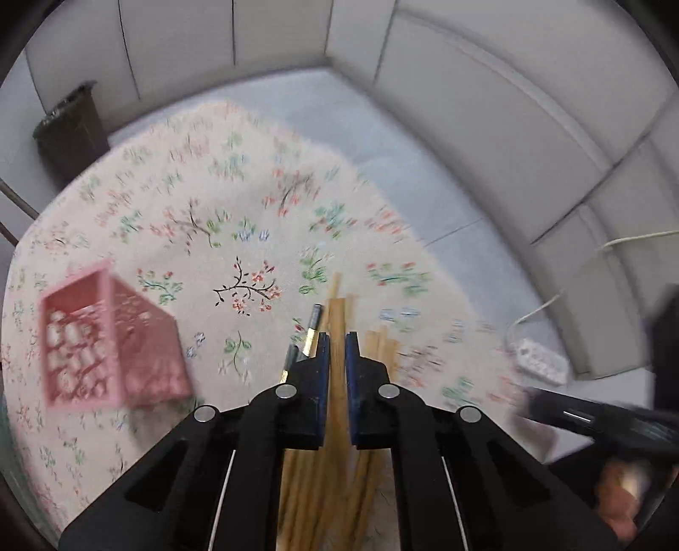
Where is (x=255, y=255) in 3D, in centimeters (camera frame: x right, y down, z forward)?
(-7.4, -1.9, 22.2)

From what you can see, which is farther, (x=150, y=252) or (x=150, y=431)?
(x=150, y=252)

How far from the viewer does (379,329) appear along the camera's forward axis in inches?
8.26

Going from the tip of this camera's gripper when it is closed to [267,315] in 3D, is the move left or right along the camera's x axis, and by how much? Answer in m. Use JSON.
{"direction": "left", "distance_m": 0.058}

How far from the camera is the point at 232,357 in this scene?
0.185 m

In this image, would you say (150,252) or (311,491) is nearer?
(311,491)

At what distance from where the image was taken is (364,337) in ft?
0.673

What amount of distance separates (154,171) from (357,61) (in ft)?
2.993

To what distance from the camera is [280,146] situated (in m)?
0.283

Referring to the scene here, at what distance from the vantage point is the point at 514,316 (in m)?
0.540

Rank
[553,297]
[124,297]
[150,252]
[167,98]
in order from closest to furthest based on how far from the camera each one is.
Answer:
[124,297] < [150,252] < [553,297] < [167,98]

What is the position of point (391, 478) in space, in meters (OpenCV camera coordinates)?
(0.040, 0.159, 0.158)

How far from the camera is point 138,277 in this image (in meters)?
0.194

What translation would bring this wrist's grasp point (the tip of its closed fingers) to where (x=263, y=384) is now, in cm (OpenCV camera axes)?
(-5.7, 4.6, 4.9)

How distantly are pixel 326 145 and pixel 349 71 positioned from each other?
487mm

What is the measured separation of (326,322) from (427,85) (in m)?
0.742

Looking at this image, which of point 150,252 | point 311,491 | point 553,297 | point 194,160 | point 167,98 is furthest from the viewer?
point 167,98

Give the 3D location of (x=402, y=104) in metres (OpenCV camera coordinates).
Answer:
(0.205, -0.569, 0.705)

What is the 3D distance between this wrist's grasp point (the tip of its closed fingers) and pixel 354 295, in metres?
0.092

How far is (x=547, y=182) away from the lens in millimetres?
417

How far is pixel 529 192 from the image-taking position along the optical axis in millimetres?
475

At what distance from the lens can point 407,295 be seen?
0.223 m

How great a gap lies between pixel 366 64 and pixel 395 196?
58.0 centimetres

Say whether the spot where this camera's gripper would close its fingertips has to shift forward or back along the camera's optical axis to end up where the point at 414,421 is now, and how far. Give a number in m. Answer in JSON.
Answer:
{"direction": "back", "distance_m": 0.066}

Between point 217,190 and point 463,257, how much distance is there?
55.4 centimetres

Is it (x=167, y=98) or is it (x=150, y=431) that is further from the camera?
(x=167, y=98)

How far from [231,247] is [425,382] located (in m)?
0.204
